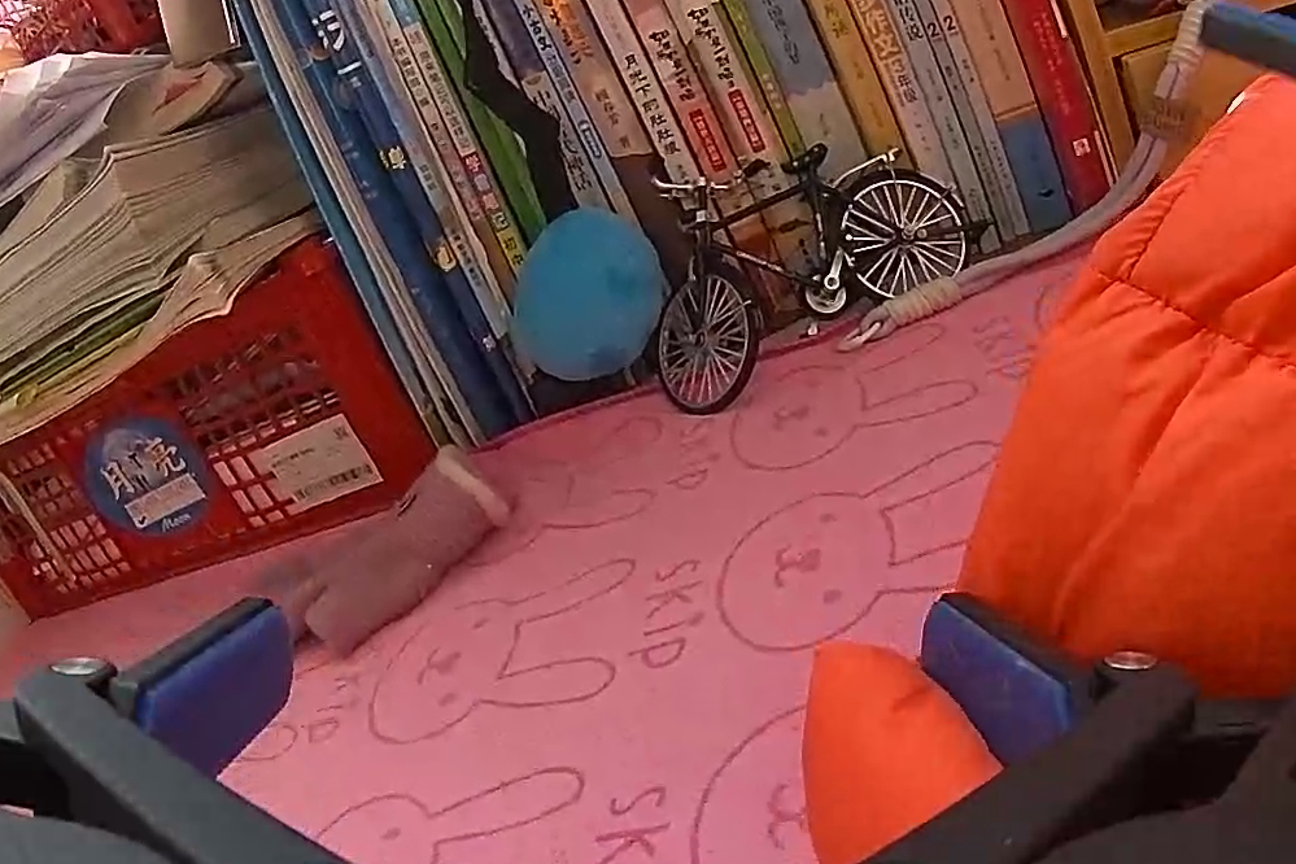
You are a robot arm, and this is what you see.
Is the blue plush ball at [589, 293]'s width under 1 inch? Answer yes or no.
no
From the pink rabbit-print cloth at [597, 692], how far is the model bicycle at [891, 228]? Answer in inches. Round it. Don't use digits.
ten inches
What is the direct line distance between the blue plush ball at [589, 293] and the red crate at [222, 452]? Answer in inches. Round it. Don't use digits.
nine inches
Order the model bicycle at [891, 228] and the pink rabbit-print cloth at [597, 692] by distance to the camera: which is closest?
the pink rabbit-print cloth
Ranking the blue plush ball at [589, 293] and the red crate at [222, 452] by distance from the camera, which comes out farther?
the red crate
